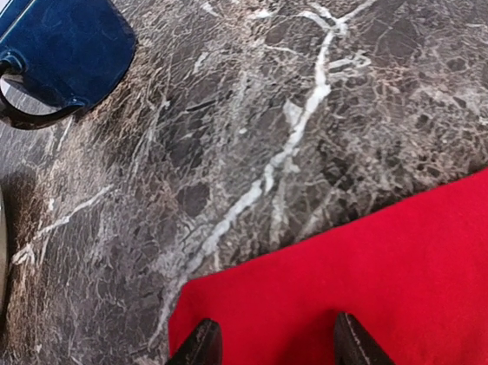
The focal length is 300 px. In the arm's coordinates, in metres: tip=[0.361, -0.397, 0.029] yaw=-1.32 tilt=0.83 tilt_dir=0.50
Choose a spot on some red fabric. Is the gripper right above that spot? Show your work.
Red fabric: pixel (446, 274)
Going straight down, the gripper lands at: (284, 323)
Offset right in the picture ≈ 0.060 m
Offset up in the picture ≈ 0.013 m
Picture right, in the arm's axes = (cos(yaw), sin(yaw)) = (cos(-1.32), sin(-1.32)) = (0.248, -0.969)
Picture up, in the arm's axes = (-sin(yaw), cos(yaw)) = (0.969, 0.248)
Move = offset right · picture right + offset up · picture up = 0.060 · (0.248, -0.969) + 0.013 · (0.969, 0.248) = (0.027, -0.055) m
Target = tip + move = (0.361, -0.397) + (0.027, -0.055) = (0.388, -0.452) m
Length of the move = √(0.027² + (-0.055)²) = 0.061 m
Lined up (within 0.02 m)? 0.061 ≥ 0.02, so no
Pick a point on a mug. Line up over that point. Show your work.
Mug: pixel (68, 42)
Going straight down, the gripper lands at: (284, 323)
Offset right in the picture ≈ -0.106 m
Offset up in the picture ≈ 0.133 m
Picture right, in the arm's axes = (cos(yaw), sin(yaw)) = (cos(-1.32), sin(-1.32)) = (0.248, -0.969)
Picture up, in the arm's axes = (-sin(yaw), cos(yaw)) = (0.969, 0.248)
Move = offset right · picture right + offset up · picture up = -0.106 · (0.248, -0.969) + 0.133 · (0.969, 0.248) = (0.103, 0.136) m
Target = tip + move = (0.361, -0.397) + (0.103, 0.136) = (0.464, -0.261) m
Length of the move = √(0.103² + 0.136²) = 0.171 m
Lined up already (within 0.02 m)? 0.171 ≥ 0.02, so no
